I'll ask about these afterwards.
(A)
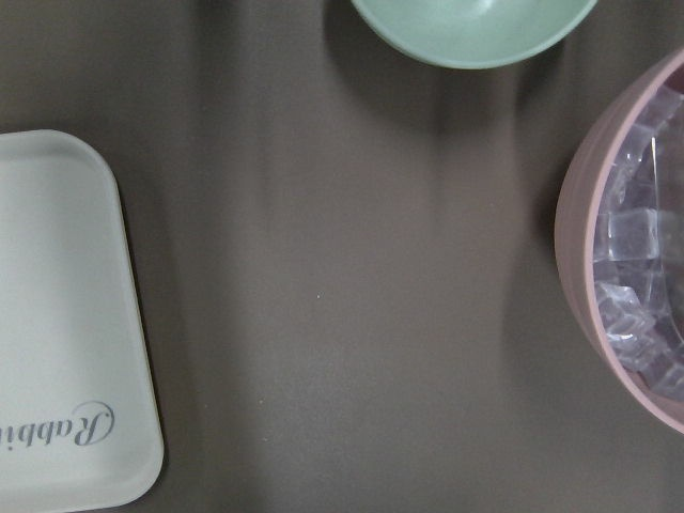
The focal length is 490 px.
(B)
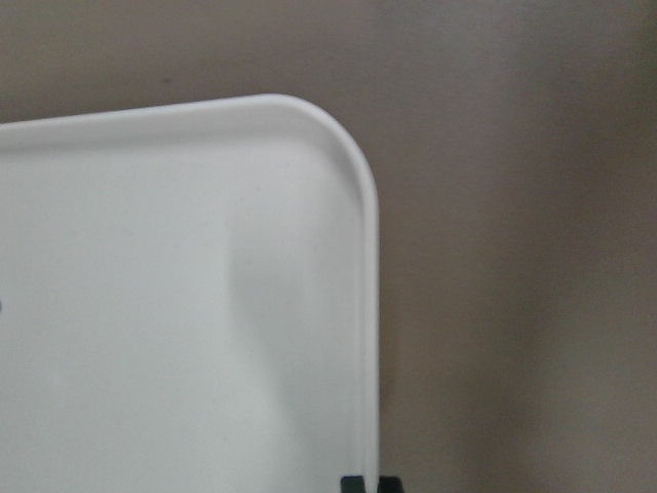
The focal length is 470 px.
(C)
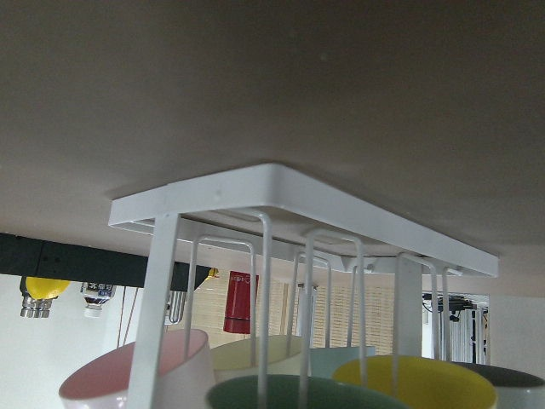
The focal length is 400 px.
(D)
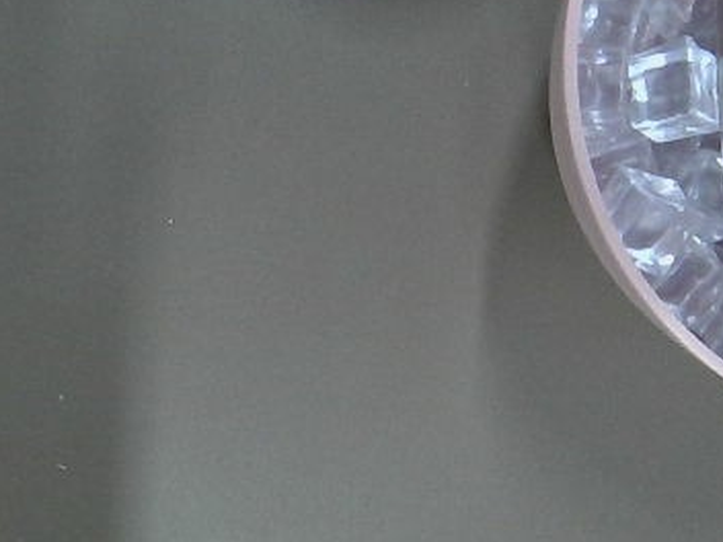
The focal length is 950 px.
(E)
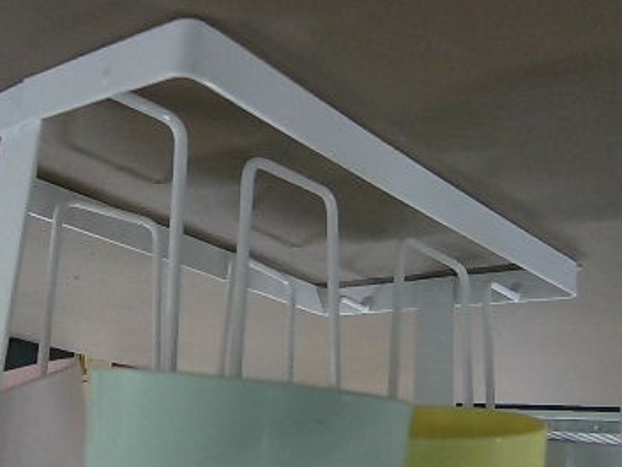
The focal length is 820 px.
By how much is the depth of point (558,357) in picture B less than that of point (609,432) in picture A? 0.114 meters.
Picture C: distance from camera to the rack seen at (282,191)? Approx. 0.128 meters.
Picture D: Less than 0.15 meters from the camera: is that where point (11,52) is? No.
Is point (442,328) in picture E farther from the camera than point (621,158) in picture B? Yes.
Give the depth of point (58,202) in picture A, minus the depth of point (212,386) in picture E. 0.123 meters.
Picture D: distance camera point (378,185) Approx. 0.343 meters.
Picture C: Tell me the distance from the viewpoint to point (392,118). Approx. 0.093 meters.
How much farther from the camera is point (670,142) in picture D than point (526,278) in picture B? 0.088 meters.
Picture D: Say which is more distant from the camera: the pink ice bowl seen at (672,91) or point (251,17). Point (251,17).
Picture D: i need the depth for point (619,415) Approx. 0.352 meters.
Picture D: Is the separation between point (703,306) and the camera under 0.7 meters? Yes.
